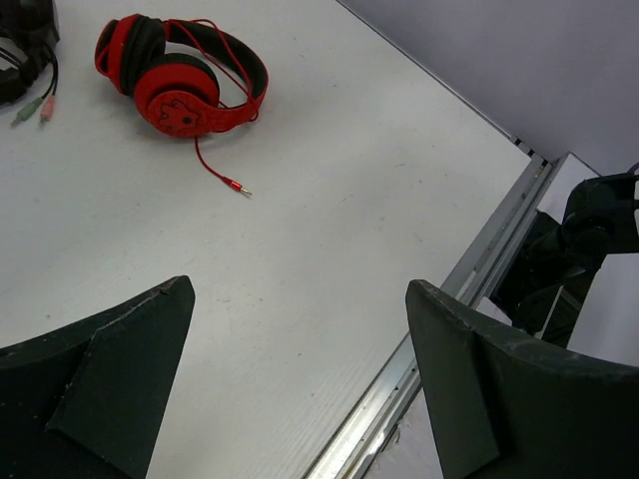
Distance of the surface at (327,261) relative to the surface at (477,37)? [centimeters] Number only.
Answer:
51.8
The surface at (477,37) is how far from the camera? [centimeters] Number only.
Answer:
67.0
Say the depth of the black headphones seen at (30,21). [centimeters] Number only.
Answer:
40.4
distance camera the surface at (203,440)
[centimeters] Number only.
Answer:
31.6
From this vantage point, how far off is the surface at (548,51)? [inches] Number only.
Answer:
24.5
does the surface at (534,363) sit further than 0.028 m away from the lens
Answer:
Yep.
